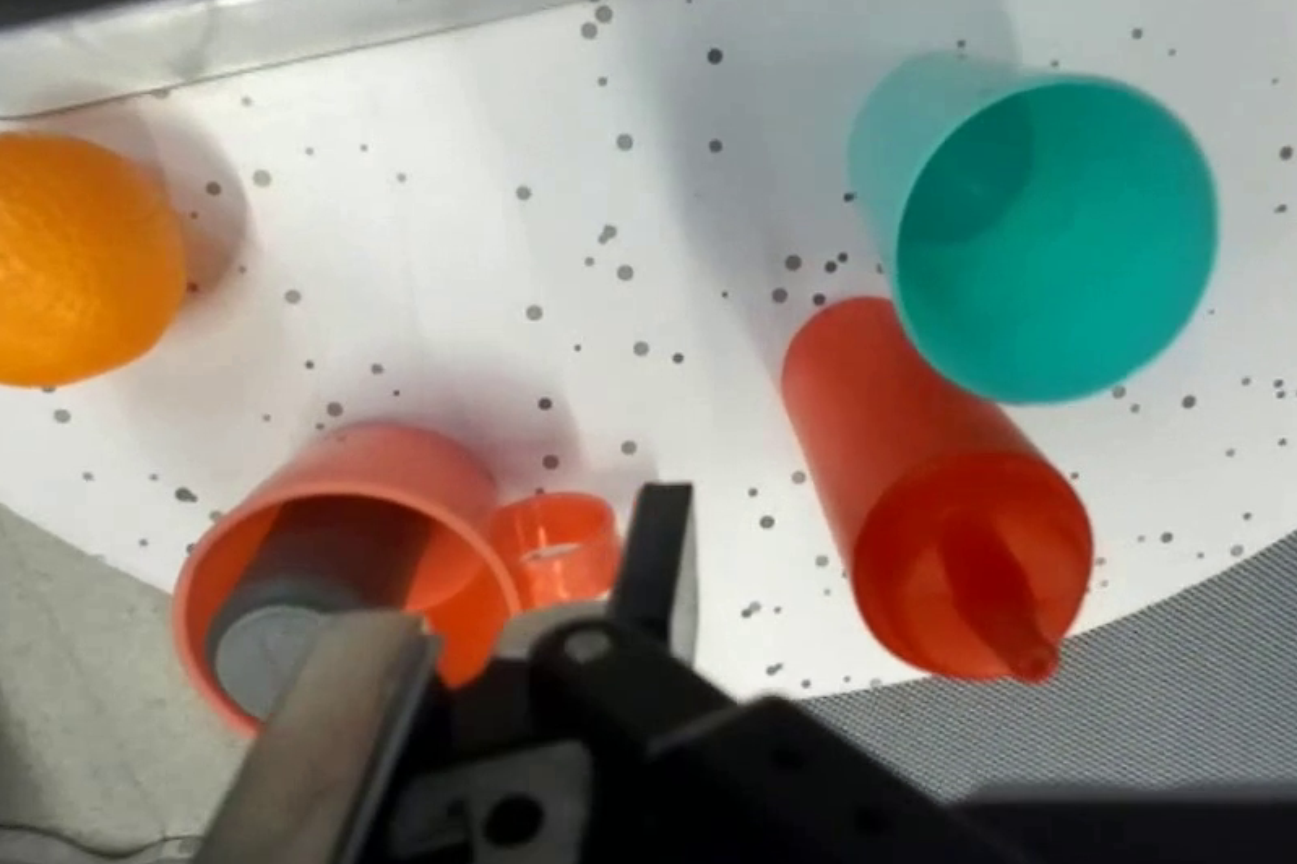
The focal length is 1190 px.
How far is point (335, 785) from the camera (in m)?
0.09
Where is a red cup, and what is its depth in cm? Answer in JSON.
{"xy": [369, 452], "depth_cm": 21.5}
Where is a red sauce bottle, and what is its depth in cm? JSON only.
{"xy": [914, 488], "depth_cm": 16.2}
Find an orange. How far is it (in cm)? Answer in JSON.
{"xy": [33, 260], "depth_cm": 17.8}
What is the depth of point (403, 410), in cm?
23.2
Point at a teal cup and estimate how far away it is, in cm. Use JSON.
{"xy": [1059, 241], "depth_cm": 18.7}
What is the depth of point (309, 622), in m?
0.19
